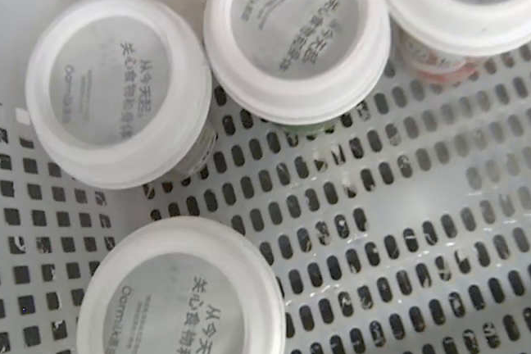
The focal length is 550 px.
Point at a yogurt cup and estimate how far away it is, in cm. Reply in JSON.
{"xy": [180, 331], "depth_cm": 17.8}
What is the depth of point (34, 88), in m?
0.20
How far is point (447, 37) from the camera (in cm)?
20.4
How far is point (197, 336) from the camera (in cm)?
17.8
